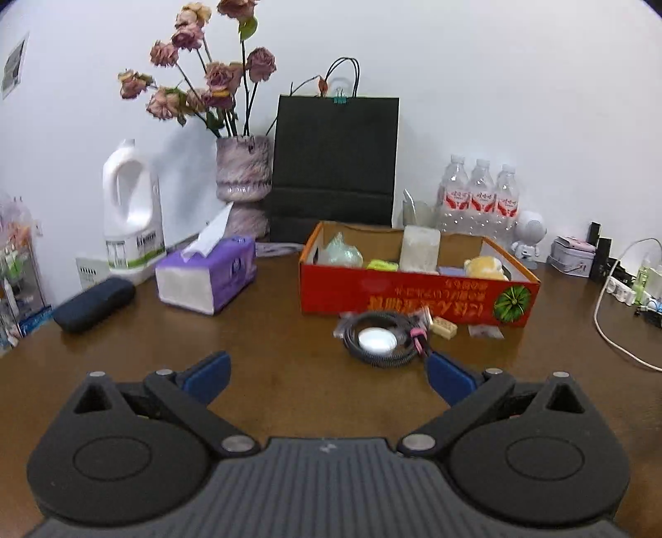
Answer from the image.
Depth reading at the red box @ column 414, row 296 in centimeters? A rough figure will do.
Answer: 37 cm
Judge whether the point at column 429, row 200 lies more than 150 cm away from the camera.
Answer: no
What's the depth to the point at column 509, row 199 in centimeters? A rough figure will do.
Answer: 59 cm
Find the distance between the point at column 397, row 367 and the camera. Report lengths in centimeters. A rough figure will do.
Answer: 30 cm
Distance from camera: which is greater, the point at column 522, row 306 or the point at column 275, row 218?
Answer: the point at column 275, row 218
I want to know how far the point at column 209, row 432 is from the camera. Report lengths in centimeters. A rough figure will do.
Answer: 6 cm
